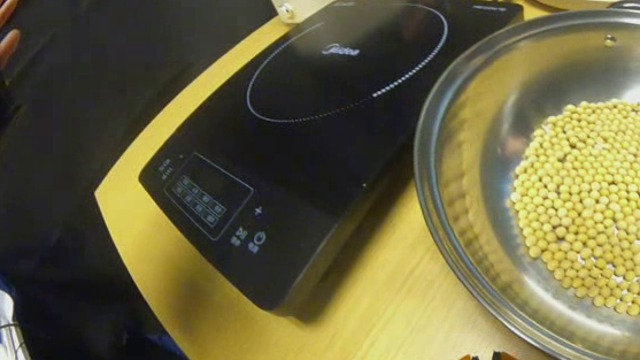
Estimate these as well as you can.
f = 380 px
Relative to the camera, point 545,213 sits at a depth of 17.7 cm.
The picture puts the bench at 384,327 at a depth of 19.9 cm.
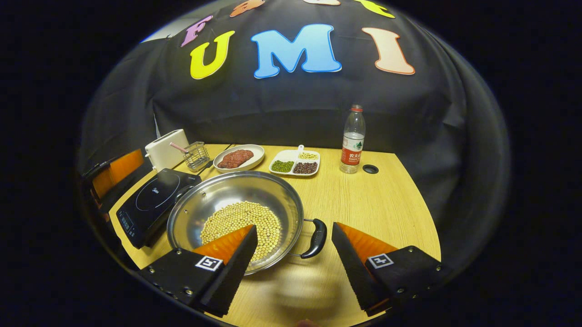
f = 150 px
Relative to the camera, point 179,145 sits at a depth of 53.0 cm.
The picture puts the pot at 236,213 at a depth of 29.2 cm.
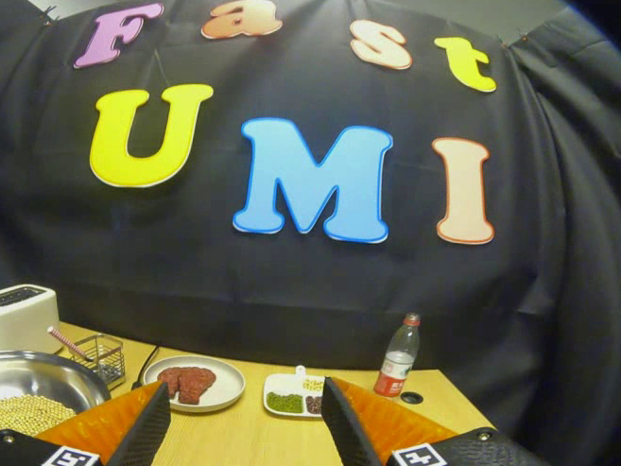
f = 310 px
Relative to the camera, point 187,75 sits at a depth of 64.6 cm.
The picture puts point 450,376 at a depth of 68.5 cm.
